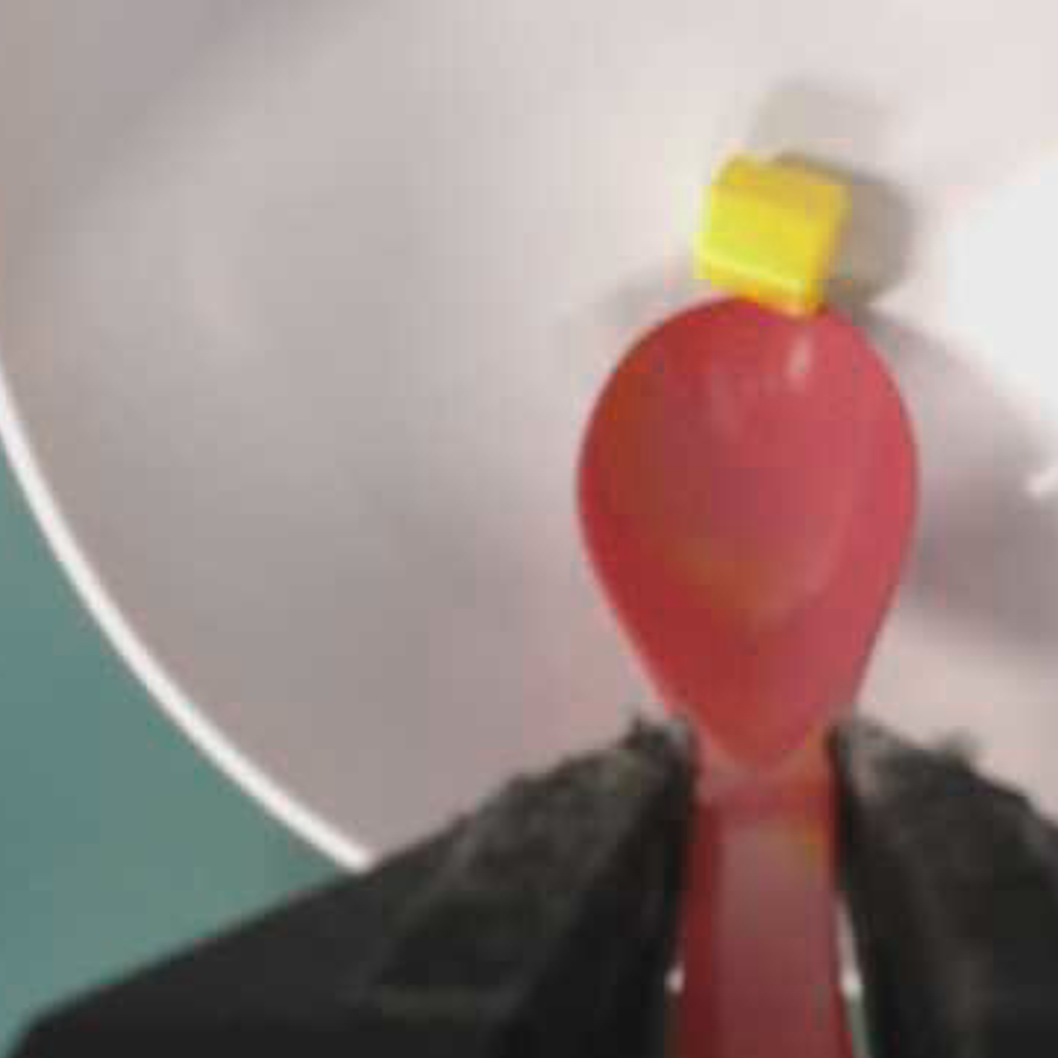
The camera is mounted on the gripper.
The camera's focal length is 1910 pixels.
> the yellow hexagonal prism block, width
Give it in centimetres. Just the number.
1.6
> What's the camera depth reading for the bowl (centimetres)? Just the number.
21.4
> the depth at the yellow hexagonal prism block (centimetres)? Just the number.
21.3
